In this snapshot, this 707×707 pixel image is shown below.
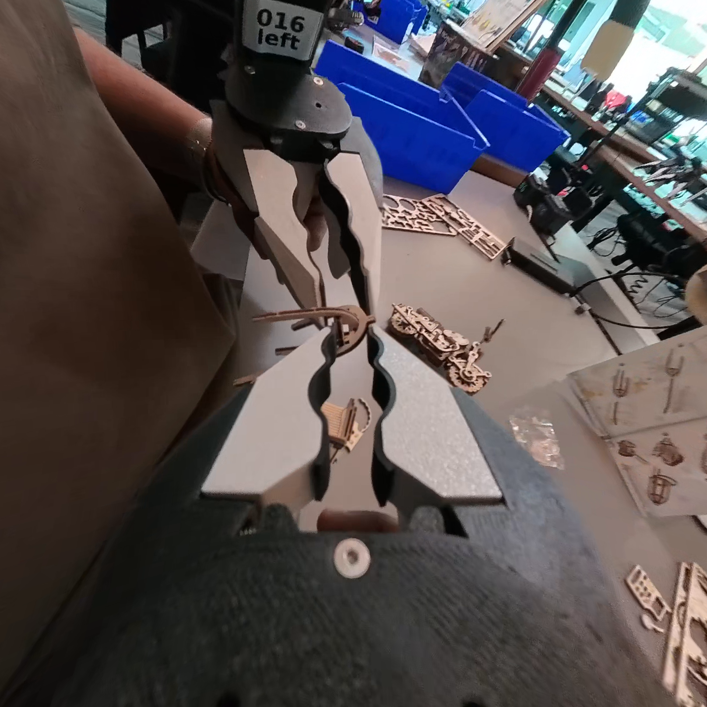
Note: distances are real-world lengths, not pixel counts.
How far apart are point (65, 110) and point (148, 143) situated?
0.342ft

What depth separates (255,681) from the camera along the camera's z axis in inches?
1.50

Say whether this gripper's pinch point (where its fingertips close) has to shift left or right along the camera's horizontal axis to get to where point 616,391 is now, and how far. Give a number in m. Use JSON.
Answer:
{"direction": "right", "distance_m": 0.309}

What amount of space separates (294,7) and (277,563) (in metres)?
0.23

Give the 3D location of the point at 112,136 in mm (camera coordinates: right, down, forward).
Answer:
(-150, -135, 185)

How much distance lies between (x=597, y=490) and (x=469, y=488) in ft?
1.17

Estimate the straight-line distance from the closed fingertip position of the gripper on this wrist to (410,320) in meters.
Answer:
0.17

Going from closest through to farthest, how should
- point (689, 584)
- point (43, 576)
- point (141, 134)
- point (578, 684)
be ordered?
point (578, 684), point (43, 576), point (141, 134), point (689, 584)

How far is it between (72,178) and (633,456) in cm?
53.6

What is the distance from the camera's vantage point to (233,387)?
23.5 centimetres

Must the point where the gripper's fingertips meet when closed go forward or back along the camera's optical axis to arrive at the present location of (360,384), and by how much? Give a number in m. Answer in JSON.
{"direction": "forward", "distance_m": 0.129}

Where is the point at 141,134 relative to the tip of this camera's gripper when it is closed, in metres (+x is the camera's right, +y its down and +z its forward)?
(-0.170, -0.162, 0.086)

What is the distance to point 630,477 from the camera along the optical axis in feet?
1.08

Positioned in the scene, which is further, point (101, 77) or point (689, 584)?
point (689, 584)

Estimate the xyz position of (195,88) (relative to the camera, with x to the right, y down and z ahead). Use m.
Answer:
(-0.457, -0.767, 0.858)

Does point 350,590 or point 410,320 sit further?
point 410,320

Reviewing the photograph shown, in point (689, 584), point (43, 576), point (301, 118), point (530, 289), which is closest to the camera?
point (43, 576)

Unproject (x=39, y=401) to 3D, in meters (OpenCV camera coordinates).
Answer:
(-0.124, 0.019, 0.117)

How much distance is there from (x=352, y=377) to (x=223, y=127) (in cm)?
20.2

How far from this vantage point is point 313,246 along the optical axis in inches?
9.22

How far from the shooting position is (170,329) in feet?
0.58

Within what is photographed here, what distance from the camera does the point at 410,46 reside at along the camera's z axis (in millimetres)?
1278

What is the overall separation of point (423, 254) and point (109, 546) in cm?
44.9

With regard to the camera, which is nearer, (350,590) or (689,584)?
(350,590)

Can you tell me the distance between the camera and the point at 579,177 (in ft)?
7.01

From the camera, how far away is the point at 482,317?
41.2 centimetres

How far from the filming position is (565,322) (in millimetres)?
484
